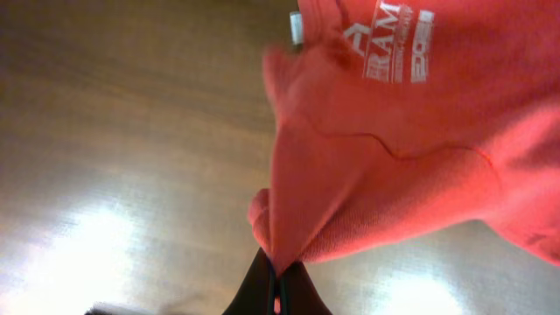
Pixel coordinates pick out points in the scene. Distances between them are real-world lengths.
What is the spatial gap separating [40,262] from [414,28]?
0.576m

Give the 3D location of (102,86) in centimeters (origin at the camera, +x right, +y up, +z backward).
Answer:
(-23.0, 9.3, -36.3)

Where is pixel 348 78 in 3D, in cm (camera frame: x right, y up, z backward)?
(7.1, 8.4, -29.9)

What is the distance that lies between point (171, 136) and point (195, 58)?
0.104 m

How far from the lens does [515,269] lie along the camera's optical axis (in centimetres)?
35.0

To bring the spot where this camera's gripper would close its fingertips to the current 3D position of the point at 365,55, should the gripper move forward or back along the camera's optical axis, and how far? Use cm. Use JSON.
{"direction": "forward", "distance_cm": 20.9}

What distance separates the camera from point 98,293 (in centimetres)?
40.5

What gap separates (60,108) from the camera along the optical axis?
1.221ft

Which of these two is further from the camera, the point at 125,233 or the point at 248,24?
the point at 125,233

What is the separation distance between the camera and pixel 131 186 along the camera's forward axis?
1.240ft

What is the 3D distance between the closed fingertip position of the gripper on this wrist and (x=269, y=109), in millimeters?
271

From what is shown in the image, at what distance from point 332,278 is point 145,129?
0.312m

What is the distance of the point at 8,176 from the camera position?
0.392m

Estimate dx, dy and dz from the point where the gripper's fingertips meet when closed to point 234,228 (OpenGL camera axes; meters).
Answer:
(-0.060, -0.059, -0.278)

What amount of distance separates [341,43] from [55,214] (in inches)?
17.38

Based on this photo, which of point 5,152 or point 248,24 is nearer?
point 248,24

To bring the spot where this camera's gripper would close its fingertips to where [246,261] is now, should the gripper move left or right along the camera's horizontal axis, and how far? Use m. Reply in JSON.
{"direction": "left", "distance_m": 0.046}

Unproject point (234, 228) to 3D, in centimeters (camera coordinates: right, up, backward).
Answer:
(-6.2, -9.3, -37.4)

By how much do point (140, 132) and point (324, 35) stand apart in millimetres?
258

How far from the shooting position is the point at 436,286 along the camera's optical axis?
1.186 ft

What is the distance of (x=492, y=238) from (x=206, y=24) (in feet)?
1.434

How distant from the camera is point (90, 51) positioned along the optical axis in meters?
0.359

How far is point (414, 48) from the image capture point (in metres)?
0.295

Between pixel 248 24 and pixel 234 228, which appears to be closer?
pixel 248 24

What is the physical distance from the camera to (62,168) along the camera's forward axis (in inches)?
15.10
